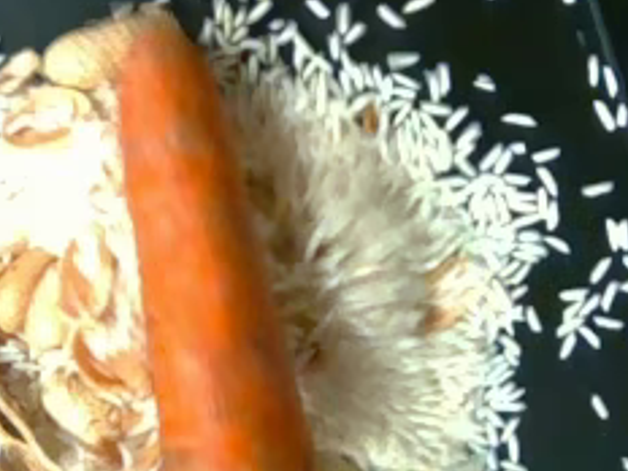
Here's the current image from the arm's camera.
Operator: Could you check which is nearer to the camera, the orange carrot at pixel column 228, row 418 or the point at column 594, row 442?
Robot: The orange carrot at pixel column 228, row 418 is in front.
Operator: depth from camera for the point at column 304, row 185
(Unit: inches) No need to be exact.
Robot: It's 7 inches away.
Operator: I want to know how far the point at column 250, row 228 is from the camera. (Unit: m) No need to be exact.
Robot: 0.17 meters, roughly.
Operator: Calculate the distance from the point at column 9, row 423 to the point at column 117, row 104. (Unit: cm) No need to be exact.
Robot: The distance is about 7 centimeters.
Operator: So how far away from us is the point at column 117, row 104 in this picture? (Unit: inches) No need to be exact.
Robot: Around 7 inches.
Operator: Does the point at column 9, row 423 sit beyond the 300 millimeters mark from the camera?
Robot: No.
